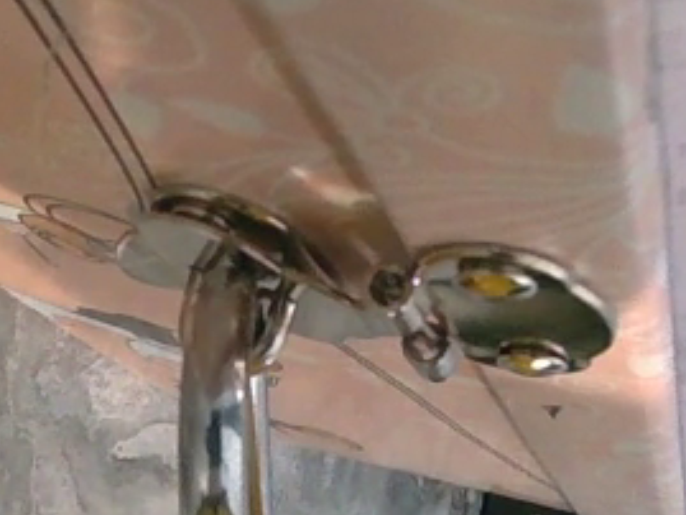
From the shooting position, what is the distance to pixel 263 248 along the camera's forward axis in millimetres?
70

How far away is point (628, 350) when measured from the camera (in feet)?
0.25

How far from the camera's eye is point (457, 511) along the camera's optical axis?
38.4 cm

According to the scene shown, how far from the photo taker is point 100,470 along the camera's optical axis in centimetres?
15.9

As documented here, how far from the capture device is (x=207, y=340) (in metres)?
0.07

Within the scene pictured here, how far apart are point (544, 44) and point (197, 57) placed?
0.061 ft

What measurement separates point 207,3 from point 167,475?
143mm

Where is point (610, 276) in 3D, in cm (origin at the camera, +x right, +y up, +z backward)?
(1.7, -0.1, -6.5)

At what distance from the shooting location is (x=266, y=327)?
0.07 metres

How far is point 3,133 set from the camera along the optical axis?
7.3 centimetres

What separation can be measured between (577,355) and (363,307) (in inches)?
0.65

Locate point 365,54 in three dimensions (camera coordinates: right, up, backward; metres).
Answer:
(0.001, 0.010, -0.049)

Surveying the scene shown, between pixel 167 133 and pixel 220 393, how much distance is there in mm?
17

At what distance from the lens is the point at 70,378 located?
0.487 feet

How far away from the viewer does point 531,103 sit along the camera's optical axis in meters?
0.05

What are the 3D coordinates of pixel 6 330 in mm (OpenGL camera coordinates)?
(-46, -10, -133)
